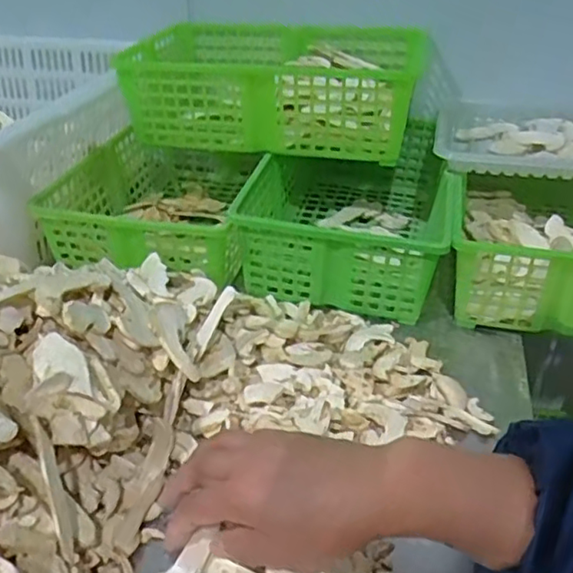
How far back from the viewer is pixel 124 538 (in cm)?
41.1

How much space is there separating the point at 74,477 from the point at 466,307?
0.393 m

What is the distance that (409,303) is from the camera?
61.4 cm

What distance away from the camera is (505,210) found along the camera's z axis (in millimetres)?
786

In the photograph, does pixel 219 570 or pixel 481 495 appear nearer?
pixel 481 495

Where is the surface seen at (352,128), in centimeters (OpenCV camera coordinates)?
(7.5, -17.8, 69.1)

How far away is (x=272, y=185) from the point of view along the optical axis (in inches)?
29.11

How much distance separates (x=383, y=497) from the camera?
35.0 centimetres

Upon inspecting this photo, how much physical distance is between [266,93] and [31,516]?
0.497 metres

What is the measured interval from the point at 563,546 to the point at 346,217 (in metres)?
0.530

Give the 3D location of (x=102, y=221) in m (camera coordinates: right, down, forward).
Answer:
(-0.184, -0.065, 0.613)

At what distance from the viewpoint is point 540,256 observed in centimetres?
54.7

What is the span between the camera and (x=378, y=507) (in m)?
0.348

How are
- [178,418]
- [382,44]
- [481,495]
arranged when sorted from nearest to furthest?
[481,495] → [178,418] → [382,44]

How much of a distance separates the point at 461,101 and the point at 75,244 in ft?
1.830

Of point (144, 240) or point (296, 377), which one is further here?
point (144, 240)

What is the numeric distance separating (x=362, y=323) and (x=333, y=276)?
0.181ft

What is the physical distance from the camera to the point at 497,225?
726 millimetres

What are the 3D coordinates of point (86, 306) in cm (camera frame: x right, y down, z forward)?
(-15.6, 1.6, 47.9)

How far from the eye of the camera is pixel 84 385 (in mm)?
427

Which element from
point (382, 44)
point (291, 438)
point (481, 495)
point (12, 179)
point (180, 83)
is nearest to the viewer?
point (481, 495)

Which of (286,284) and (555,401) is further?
(555,401)

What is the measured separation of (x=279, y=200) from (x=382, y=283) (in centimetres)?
21.5
